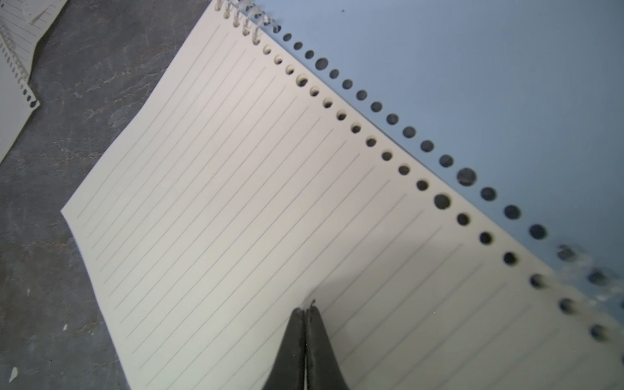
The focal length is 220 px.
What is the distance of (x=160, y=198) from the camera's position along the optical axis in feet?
0.397

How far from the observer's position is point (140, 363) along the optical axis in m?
0.110

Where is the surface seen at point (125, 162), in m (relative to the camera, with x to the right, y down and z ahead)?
(-0.109, -0.018, 0.132)

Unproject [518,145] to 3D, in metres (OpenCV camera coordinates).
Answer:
(0.078, -0.016, 0.079)

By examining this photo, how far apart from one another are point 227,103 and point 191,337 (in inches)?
4.37

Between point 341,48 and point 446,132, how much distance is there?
0.060m

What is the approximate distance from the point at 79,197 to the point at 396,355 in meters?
0.194

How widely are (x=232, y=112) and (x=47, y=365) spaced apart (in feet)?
0.569

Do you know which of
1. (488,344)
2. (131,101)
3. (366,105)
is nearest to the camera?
(488,344)

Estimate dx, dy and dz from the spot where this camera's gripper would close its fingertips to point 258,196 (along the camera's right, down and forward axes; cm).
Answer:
(-2.3, -5.0, 1.0)

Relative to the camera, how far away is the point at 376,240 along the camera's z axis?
0.287 ft

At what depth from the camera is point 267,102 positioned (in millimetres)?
111

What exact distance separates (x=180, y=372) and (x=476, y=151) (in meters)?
0.157

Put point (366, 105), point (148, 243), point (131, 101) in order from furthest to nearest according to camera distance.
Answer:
point (131, 101) > point (148, 243) > point (366, 105)

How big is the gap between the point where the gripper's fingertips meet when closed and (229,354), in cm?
3.8

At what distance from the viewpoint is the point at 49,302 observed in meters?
0.133

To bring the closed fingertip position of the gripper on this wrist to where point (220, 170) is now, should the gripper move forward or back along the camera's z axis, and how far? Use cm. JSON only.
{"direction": "forward", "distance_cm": 1.8}

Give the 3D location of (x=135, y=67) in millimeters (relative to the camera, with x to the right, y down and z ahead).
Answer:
(-112, -78, 144)

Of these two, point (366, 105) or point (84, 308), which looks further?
point (84, 308)

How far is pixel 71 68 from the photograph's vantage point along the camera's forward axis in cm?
16.4

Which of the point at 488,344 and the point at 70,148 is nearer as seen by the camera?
the point at 488,344

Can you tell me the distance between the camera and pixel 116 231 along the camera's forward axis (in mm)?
126

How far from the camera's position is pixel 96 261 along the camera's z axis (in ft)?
0.417

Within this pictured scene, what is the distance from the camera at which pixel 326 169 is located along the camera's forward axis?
9.8 cm

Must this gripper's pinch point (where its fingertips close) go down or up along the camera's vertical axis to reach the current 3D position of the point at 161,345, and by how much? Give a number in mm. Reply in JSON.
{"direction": "down", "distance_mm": 19}

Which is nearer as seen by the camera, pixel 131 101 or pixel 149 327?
pixel 149 327

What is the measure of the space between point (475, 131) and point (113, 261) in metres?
0.188
